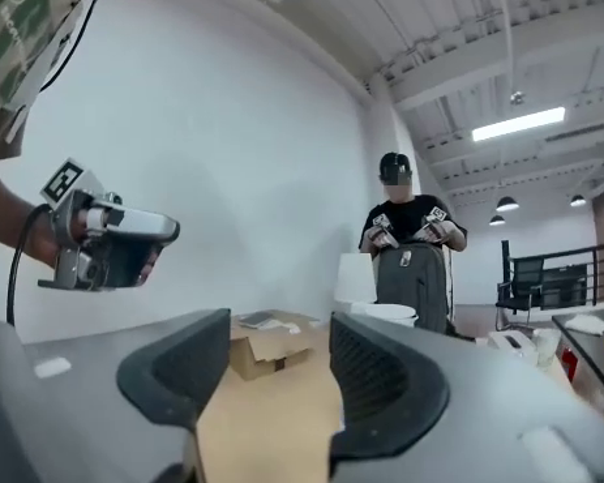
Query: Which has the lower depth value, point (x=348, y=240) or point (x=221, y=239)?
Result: point (x=221, y=239)
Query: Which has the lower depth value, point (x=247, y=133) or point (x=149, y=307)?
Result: point (x=149, y=307)
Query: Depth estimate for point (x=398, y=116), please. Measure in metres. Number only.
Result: 1.67
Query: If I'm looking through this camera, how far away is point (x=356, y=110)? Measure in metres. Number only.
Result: 1.55
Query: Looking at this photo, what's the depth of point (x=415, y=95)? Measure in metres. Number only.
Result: 1.52
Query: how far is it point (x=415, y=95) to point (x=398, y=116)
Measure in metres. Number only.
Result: 0.28
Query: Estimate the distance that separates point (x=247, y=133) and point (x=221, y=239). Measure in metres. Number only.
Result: 0.49
